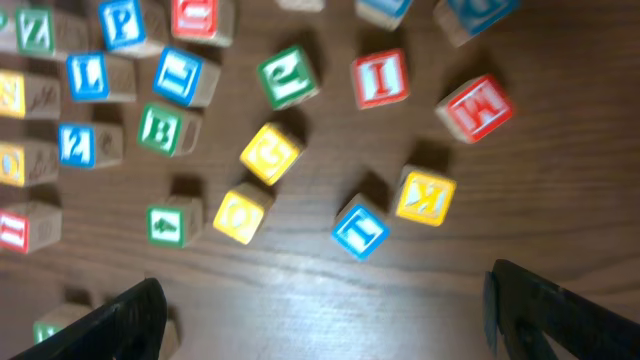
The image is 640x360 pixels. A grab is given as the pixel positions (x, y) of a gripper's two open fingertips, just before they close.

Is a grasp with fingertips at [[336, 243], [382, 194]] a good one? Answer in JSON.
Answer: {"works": true}

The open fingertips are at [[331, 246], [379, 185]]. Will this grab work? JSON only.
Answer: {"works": true}

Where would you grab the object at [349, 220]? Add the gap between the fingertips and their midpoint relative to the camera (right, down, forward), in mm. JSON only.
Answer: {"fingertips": [[333, 197], [387, 244]], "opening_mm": 54, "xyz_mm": [33, 32, 242]}

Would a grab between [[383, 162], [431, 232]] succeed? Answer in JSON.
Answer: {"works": true}

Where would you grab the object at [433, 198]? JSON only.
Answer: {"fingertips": [[381, 180], [456, 199]]}

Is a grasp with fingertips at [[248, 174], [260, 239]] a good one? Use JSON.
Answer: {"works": true}

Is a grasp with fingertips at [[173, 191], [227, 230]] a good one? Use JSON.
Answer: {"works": false, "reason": "slips"}

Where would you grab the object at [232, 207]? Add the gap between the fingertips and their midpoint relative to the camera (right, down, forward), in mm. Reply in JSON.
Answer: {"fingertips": [[221, 192], [278, 225]], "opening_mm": 52, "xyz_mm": [-52, 24, 253]}

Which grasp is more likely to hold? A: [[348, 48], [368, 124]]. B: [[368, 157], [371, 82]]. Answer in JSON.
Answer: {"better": "A", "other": "finger_hits_object"}

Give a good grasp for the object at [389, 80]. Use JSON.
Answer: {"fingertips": [[341, 91], [417, 73]]}

